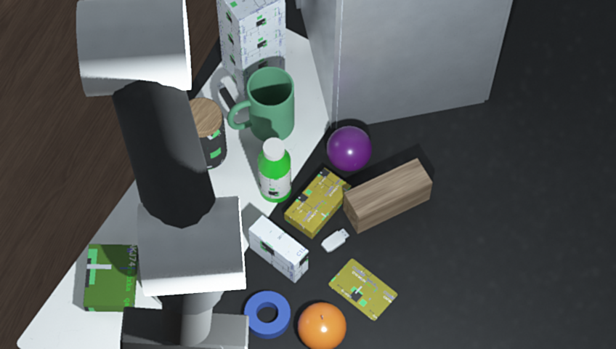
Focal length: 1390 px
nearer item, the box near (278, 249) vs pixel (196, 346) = Pixel (196, 346)
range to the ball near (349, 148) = 2.0 m
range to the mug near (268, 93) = 2.1 m
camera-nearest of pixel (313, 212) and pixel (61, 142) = Pixel (313, 212)
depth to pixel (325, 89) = 2.1 m
